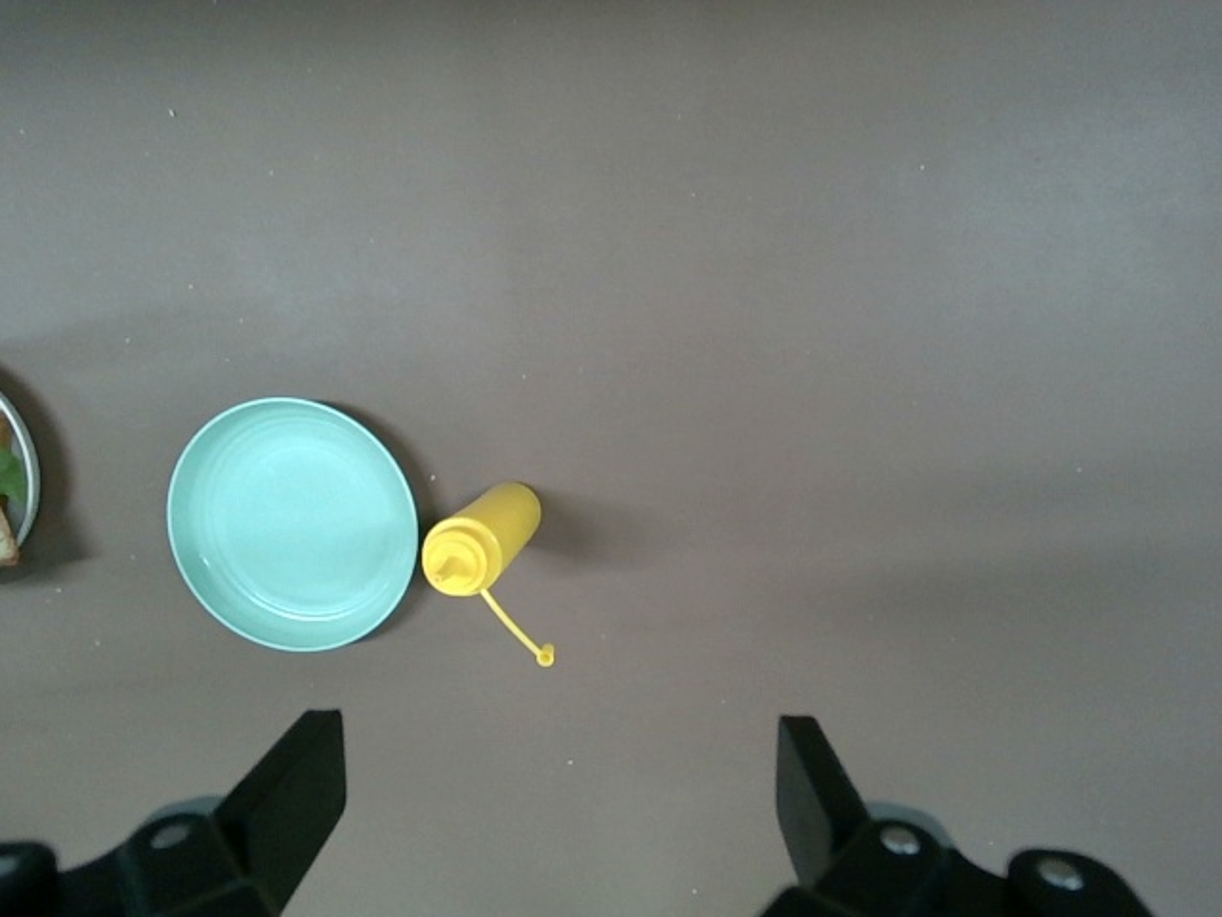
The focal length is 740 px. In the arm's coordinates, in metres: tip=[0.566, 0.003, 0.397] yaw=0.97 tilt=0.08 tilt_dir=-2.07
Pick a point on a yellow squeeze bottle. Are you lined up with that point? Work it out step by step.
Yellow squeeze bottle: pixel (468, 549)
Spot straight below the gripper: (639, 475)
Error right in the image ≈ -0.092 m
Error up in the image ≈ -0.020 m
Image right, in the arm's axes = (cos(yaw), sin(yaw)) = (cos(0.97), sin(0.97)) = (0.565, 0.825)
Image up, in the arm's axes = (-sin(yaw), cos(yaw)) = (-0.825, 0.565)
Move = error right · image right + error up · image up = -0.092 · (0.565, 0.825) + (-0.020) · (-0.825, 0.565) = (-0.035, -0.087) m
New position = tip + move = (0.566, 0.003) + (-0.035, -0.087) = (0.531, -0.084) m
Distance to move = √((-0.035)² + (-0.087)²) = 0.094 m
Lined up (within 0.02 m)? 0.094 ≥ 0.02, so no
